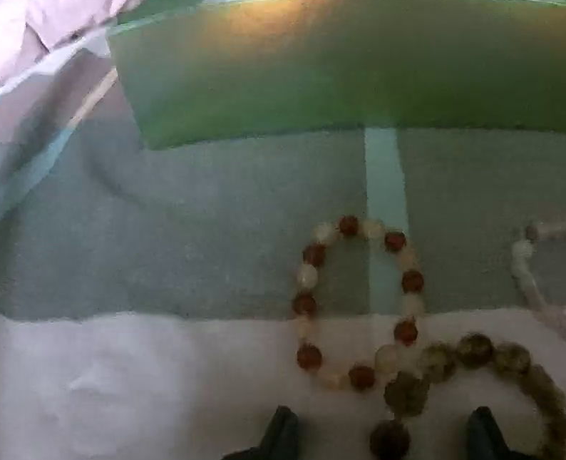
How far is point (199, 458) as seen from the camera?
11.3cm

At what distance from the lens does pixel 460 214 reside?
0.528ft

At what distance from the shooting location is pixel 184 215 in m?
0.186

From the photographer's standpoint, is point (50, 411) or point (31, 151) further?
point (31, 151)

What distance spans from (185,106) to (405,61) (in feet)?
0.345

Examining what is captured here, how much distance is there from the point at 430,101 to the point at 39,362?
203 millimetres

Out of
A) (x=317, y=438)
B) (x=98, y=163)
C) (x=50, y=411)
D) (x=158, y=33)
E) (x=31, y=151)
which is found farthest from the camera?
(x=31, y=151)

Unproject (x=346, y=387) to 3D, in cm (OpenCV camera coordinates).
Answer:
(1.8, 4.6, 12.1)

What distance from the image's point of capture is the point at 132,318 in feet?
0.503

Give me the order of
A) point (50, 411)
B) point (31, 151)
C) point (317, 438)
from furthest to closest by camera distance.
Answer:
1. point (31, 151)
2. point (50, 411)
3. point (317, 438)

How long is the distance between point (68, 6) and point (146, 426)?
479 millimetres

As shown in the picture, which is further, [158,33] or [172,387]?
[158,33]

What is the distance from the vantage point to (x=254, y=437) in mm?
115

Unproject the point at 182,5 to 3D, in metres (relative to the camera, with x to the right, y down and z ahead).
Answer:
(-0.075, -0.153, 0.266)

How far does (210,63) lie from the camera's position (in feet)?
0.627

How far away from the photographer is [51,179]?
0.235m

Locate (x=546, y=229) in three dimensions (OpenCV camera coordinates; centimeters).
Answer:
(10.1, -0.3, 14.9)

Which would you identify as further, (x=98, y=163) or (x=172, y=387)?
(x=98, y=163)

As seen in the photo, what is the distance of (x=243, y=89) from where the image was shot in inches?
7.90

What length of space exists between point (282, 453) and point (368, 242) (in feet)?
0.283

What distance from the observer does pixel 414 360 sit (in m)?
0.123

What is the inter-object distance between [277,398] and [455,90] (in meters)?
0.156

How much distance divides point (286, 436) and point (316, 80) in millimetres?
153
